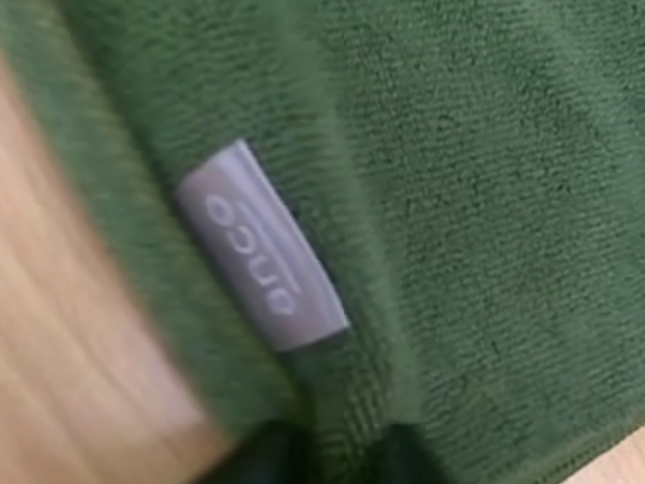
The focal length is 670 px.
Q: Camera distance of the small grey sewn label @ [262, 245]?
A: 11.6 cm
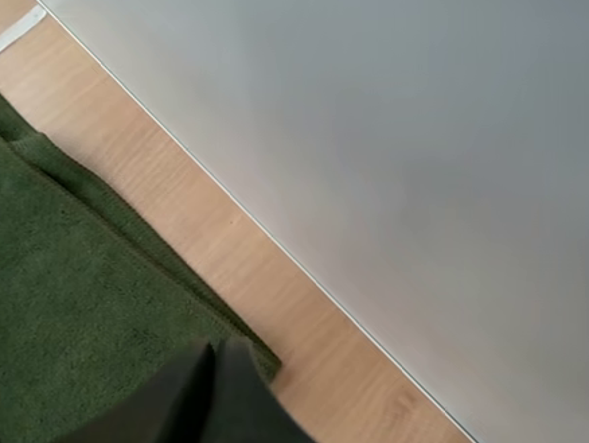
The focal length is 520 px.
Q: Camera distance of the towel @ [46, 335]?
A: 27.6 cm
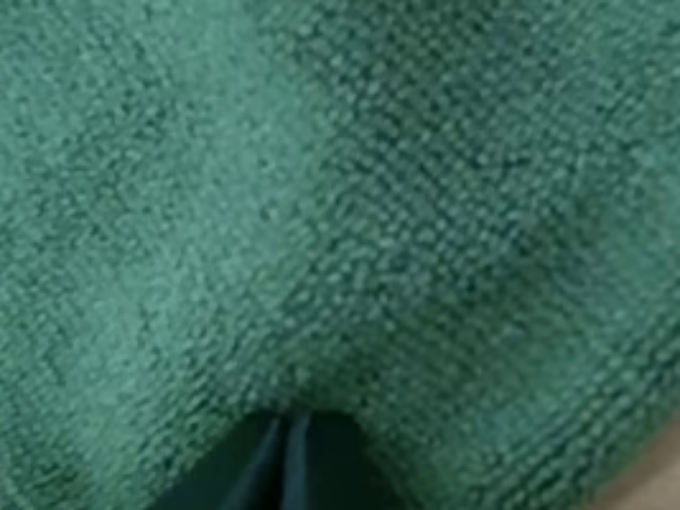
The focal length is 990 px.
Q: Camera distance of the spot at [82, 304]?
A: 12.8 cm
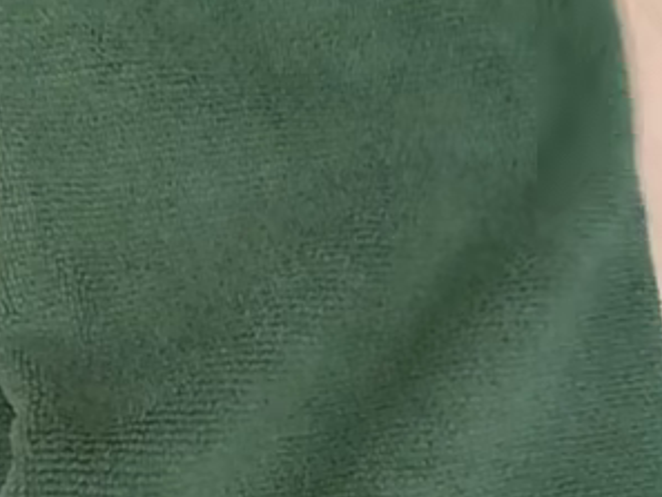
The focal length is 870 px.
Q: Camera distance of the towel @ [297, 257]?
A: 21.7 cm
